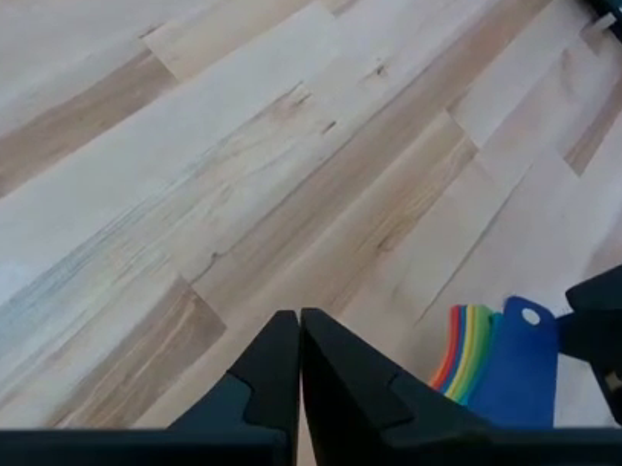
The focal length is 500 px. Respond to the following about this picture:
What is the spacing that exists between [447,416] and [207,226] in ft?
0.819

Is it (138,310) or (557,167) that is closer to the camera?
(138,310)

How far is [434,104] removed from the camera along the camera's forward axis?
446mm

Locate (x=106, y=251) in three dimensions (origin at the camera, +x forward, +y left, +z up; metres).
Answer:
(0.260, 0.112, -0.010)

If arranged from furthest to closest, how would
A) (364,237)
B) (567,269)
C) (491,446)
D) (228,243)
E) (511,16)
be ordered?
(511,16)
(567,269)
(364,237)
(228,243)
(491,446)

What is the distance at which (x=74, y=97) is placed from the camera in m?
0.279

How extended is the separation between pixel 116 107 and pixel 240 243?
0.368 ft

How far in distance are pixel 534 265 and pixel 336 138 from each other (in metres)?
0.205

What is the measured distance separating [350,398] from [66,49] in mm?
298

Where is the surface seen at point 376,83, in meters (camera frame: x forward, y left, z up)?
(0.417, -0.052, 0.122)

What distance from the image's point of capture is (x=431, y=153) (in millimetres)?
424

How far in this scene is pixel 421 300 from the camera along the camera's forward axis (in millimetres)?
366

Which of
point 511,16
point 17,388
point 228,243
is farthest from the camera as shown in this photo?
point 511,16

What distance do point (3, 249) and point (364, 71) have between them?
302 mm

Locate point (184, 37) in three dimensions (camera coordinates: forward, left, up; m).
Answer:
(0.334, 0.087, 0.134)

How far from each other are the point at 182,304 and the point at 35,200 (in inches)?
3.82

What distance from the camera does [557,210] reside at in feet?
1.582

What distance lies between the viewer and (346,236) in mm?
351

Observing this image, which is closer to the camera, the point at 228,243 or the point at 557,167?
the point at 228,243

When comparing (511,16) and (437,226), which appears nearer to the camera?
(437,226)

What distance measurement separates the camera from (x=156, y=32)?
32.4 cm

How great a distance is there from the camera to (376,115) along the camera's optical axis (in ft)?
1.328

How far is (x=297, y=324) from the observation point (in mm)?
96
